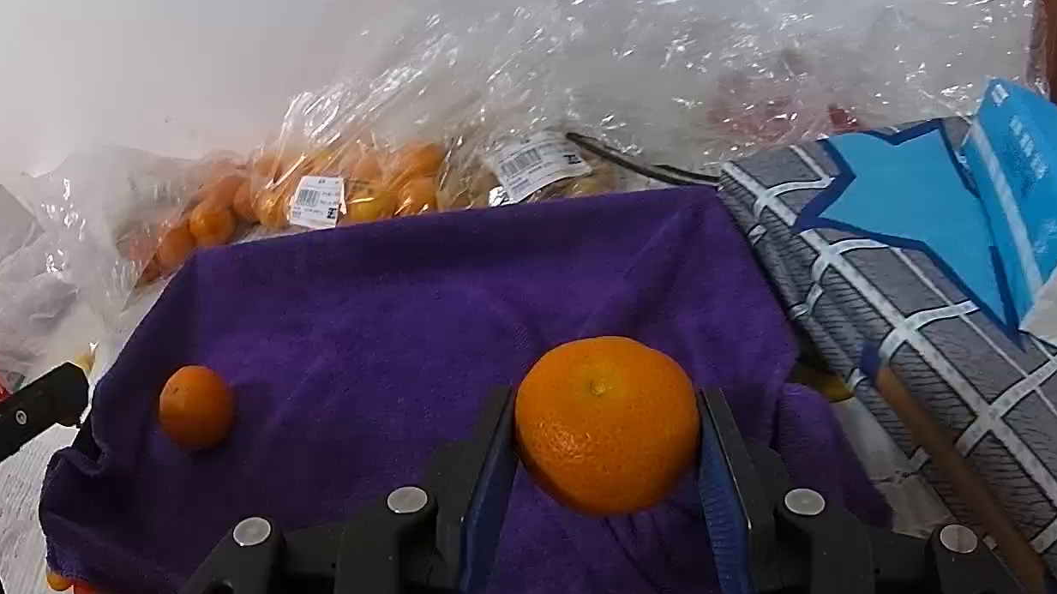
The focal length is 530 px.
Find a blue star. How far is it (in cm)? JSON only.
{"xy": [903, 189], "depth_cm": 23.1}
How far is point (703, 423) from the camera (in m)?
0.105
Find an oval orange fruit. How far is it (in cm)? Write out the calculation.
Pixel: (607, 424)
Opposite edges: (516, 432), (697, 419)
Span in pixels = √((697 − 516)² + (432 − 419)²) = 181 px
Physical span ≈ 3.7 cm
Depth = focal length × physical span ÷ span in pixels = 530 × 3.7 ÷ 181 = 10.8 cm
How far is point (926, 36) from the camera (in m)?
0.340
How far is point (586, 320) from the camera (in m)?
0.226
